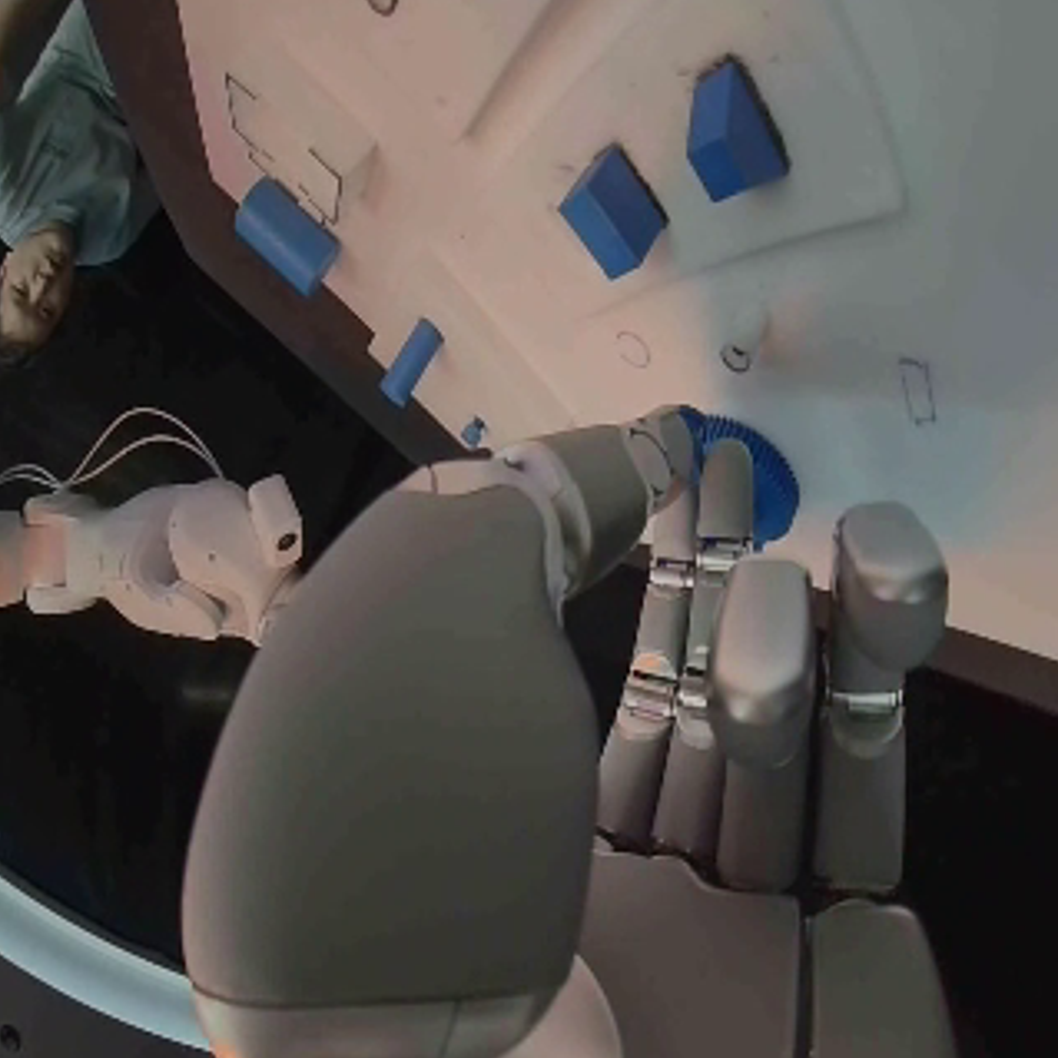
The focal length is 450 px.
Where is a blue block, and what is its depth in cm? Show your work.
Pixel: (611, 207)
Opposite edges: (585, 172), (644, 256)
Size in the image = √((644 − 585)² + (256 − 172)²) = 103 px
Physical size ≈ 2.2 cm
Distance from the camera = focal length × physical size / size in the image = 450 × 2.2 / 103 = 9.6 cm
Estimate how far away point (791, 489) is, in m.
0.159
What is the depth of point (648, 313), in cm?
14.6
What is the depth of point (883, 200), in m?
0.064
